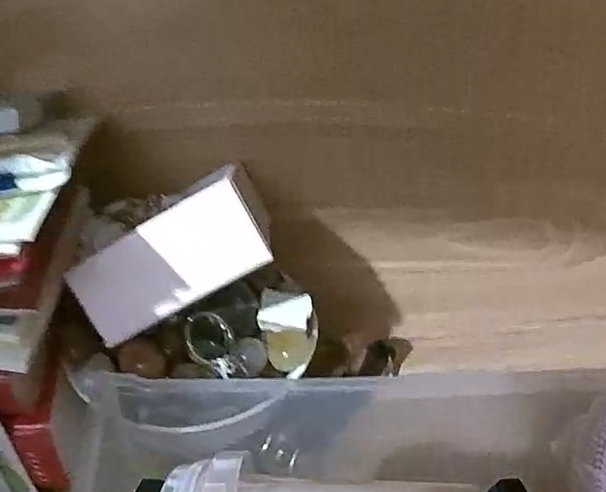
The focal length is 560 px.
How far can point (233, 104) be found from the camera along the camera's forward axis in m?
0.239

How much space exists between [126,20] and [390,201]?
0.150 meters

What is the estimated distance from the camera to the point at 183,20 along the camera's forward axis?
0.709 ft

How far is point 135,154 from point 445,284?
177 millimetres

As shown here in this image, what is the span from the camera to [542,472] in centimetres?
21.4

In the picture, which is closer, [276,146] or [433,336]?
[276,146]

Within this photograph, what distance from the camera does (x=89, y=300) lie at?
0.194 metres

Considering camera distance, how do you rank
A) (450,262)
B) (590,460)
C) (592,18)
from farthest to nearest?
(450,262)
(592,18)
(590,460)

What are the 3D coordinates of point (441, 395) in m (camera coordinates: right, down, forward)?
(0.047, 0.050, 0.181)

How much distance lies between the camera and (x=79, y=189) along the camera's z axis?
22.3 cm

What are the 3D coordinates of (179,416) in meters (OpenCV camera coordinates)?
(-0.043, 0.057, 0.181)

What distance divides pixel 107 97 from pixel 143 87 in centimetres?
1.6

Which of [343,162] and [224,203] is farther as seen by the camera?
[343,162]

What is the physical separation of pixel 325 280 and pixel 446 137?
0.096 meters

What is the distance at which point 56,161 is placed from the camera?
0.162 metres

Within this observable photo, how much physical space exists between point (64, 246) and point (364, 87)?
14.1 cm

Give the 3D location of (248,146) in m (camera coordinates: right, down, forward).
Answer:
(-0.025, -0.046, 0.250)

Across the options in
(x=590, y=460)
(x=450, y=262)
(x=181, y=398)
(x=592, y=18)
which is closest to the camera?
(x=590, y=460)

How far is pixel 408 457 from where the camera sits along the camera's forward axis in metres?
0.204

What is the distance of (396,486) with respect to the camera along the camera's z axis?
10.6cm

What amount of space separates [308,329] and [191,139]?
0.099 meters

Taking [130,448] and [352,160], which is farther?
[352,160]

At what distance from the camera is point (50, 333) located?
7.68 inches
